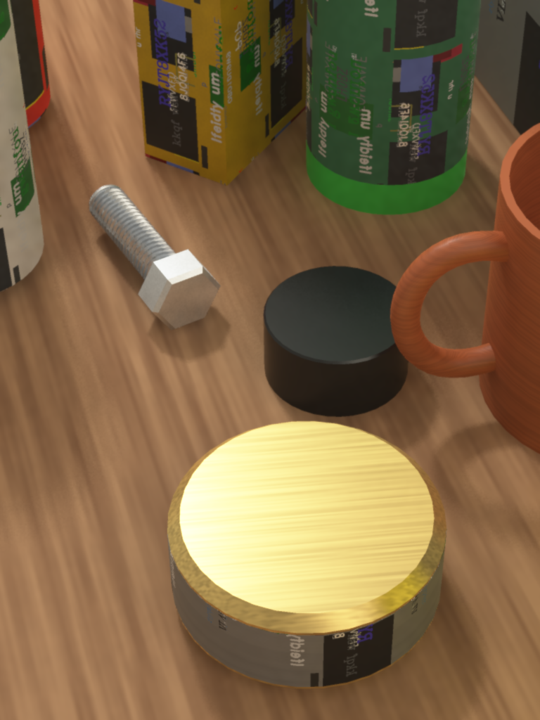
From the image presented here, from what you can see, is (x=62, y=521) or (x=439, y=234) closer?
(x=62, y=521)

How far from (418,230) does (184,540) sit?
8.34 inches

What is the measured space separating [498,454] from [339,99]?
6.24 inches

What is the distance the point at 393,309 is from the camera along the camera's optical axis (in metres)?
0.52

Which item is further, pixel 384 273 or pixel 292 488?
pixel 384 273

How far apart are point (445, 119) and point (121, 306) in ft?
0.48

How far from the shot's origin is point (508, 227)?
0.51m

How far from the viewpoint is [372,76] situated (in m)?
0.60

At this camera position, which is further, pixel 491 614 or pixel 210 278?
pixel 210 278

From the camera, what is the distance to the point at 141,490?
1.751ft

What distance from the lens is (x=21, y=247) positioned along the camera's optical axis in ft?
1.96

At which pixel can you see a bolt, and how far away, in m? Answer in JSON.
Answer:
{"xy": [155, 261], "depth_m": 0.583}

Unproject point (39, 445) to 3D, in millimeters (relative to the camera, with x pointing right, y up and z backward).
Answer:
(-80, -30, -550)

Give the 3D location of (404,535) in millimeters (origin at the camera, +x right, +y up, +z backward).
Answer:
(40, -52, -472)

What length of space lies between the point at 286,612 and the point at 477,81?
0.34 m

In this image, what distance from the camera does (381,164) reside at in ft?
2.05

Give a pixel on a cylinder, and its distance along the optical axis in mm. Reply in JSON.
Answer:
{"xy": [332, 342], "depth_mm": 547}

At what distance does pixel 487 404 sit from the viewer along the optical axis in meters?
0.56

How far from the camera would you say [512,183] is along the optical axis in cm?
53.2
